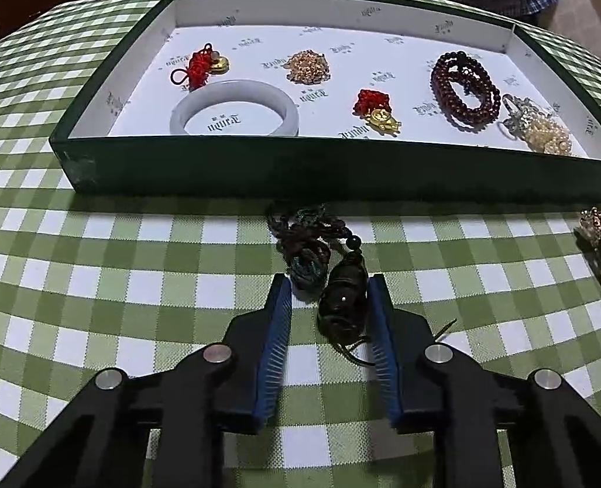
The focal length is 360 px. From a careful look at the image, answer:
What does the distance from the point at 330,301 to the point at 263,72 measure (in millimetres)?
174

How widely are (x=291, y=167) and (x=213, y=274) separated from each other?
53 millimetres

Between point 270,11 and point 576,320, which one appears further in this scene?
point 270,11

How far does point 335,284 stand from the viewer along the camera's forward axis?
0.414ft

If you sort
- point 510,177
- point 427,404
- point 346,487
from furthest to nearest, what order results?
point 510,177 > point 346,487 > point 427,404

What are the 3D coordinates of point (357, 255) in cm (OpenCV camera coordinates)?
(2.2, 0.5, 13.7)

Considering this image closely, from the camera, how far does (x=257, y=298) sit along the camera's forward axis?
13.5 centimetres

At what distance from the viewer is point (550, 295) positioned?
13.7 centimetres

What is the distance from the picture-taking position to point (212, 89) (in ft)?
0.640

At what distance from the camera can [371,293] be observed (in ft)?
0.366

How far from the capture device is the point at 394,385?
7.1 cm

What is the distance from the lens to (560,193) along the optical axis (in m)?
0.163

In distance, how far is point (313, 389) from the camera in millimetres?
116

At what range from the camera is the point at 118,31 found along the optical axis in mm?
272

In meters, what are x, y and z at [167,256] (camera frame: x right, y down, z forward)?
(-0.055, 0.006, 0.142)

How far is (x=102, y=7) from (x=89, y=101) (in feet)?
0.911

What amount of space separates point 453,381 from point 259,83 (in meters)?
0.187

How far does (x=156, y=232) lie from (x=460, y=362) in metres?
0.128

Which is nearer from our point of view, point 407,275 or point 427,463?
point 427,463

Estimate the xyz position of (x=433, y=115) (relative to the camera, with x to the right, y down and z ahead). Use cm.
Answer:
(8.5, -8.0, 20.8)

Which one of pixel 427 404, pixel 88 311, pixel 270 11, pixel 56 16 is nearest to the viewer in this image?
pixel 427 404

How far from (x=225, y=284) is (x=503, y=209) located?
0.141 meters

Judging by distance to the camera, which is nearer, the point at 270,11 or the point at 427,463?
the point at 427,463
